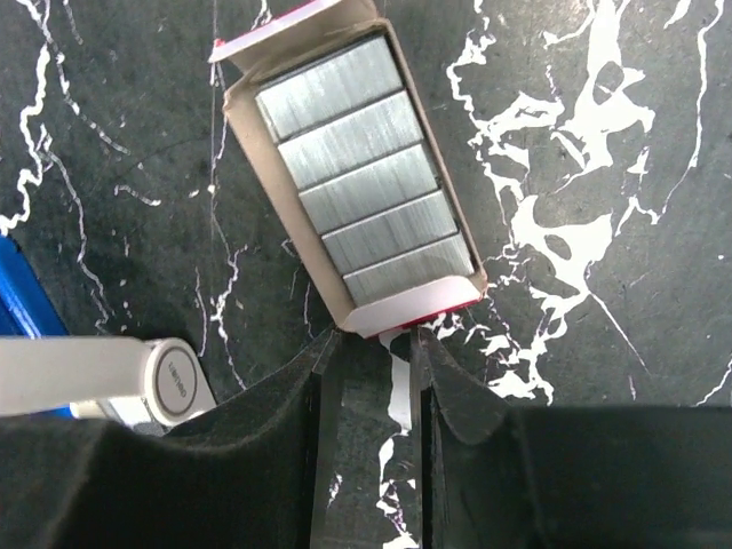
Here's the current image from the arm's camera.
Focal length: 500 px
Quick one: depth of pixel (x=268, y=197)?
5.5 in
Which one's further back, pixel (x=78, y=293) or pixel (x=301, y=160)?
pixel (x=78, y=293)
How far from pixel (x=78, y=293) is pixel (x=268, y=197)?
2.8 in
What is the distance between the camera and pixel (x=328, y=281)?
5.4 in
